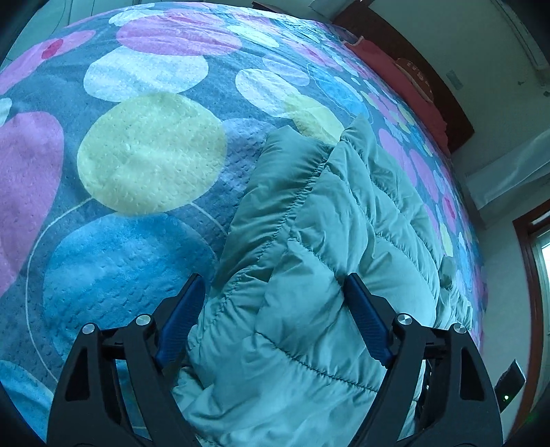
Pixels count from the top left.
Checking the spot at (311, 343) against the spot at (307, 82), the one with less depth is the spot at (311, 343).
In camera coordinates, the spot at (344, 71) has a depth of 462mm.
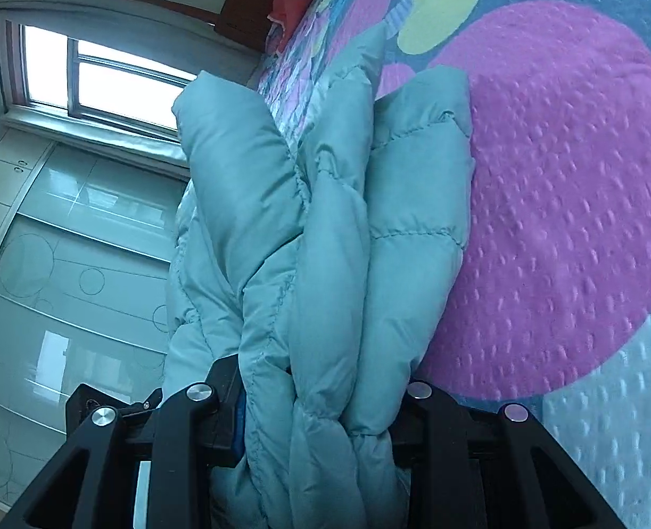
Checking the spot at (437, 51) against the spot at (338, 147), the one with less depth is the spot at (338, 147).
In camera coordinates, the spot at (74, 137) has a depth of 1840mm.
